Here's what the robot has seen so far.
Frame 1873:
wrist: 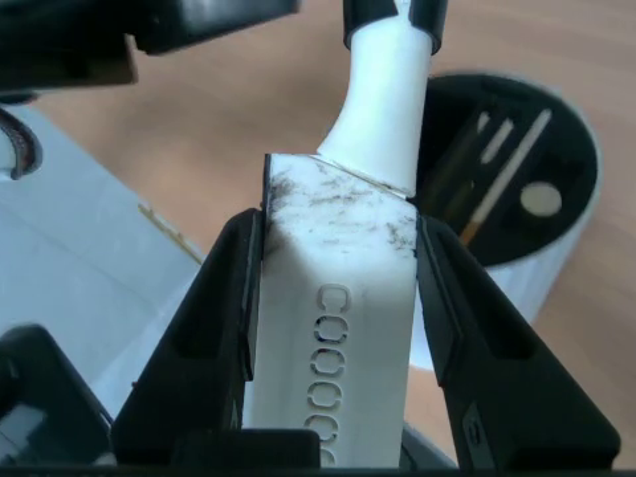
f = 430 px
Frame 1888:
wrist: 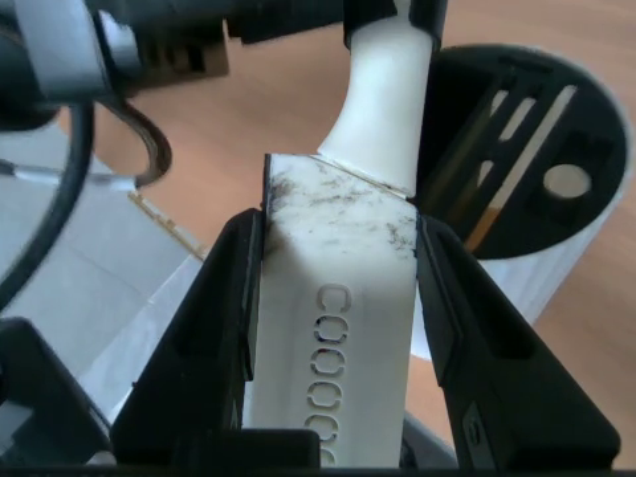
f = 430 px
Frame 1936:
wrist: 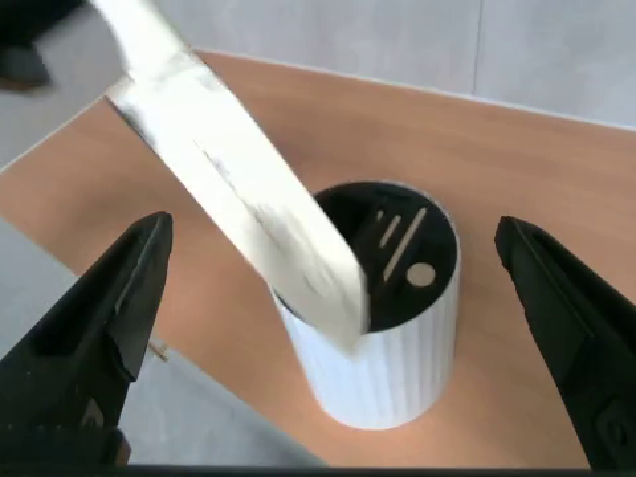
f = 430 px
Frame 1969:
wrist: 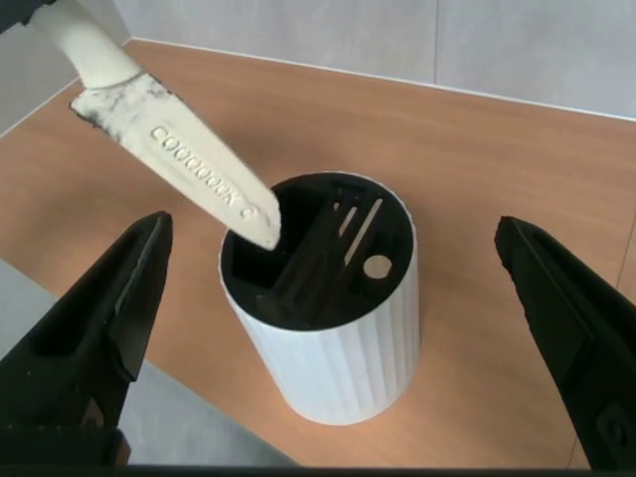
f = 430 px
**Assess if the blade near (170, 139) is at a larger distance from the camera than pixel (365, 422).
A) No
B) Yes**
A) No

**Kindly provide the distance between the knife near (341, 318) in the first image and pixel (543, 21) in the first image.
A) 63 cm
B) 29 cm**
A) 63 cm

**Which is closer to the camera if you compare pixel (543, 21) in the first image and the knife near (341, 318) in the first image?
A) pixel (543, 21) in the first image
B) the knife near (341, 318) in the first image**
B) the knife near (341, 318) in the first image

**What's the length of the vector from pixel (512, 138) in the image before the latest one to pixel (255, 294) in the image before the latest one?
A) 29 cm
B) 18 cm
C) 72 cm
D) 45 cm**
D) 45 cm

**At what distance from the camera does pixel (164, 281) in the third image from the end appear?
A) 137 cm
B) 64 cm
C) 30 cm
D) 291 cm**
A) 137 cm

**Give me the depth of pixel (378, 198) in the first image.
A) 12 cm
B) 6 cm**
A) 12 cm

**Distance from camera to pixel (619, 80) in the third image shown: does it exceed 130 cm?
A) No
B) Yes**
A) No

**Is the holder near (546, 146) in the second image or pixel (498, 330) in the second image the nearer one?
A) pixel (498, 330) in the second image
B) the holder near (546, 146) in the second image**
A) pixel (498, 330) in the second image

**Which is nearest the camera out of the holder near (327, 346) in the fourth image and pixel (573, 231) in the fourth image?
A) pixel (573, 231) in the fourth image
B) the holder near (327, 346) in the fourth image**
B) the holder near (327, 346) in the fourth image

